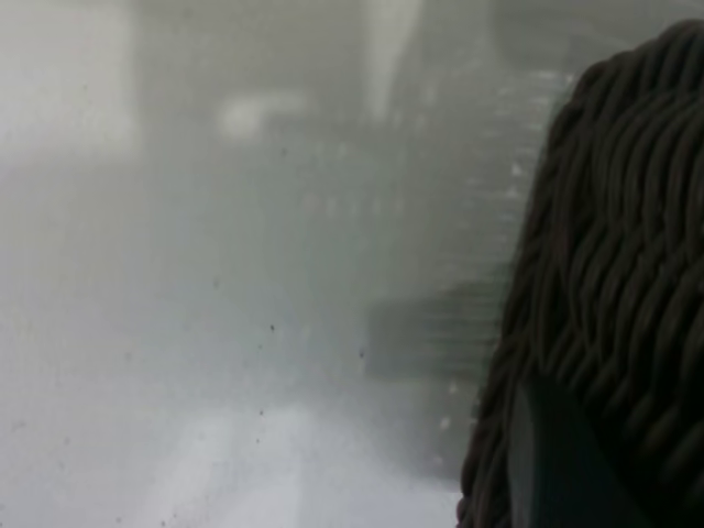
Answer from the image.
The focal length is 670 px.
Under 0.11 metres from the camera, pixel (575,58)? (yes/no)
No

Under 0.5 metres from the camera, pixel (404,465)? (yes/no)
Yes

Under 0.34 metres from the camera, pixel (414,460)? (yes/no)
Yes

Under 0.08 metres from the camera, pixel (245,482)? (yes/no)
No

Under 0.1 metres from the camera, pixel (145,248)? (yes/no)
No

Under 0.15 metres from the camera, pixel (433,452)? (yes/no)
No

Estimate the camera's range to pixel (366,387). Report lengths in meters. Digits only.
0.189

